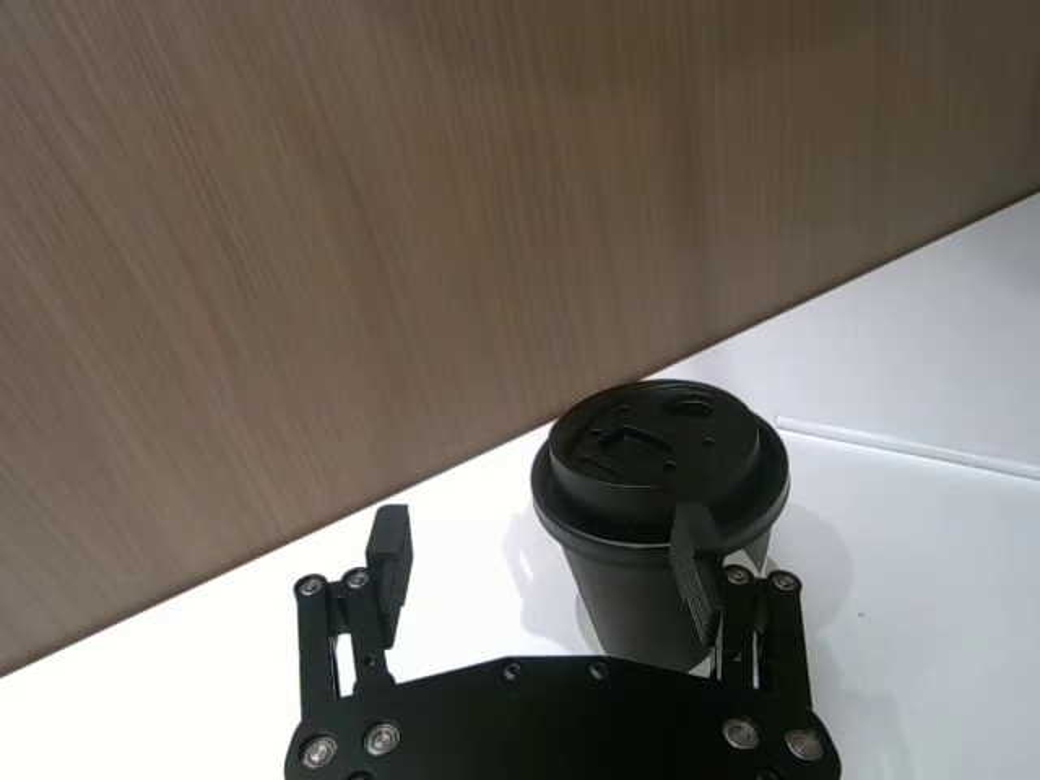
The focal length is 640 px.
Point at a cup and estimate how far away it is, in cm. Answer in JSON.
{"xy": [658, 528], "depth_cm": 19.5}
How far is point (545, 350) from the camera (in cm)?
42.4
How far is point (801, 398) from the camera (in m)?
0.403
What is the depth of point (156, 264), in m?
0.305
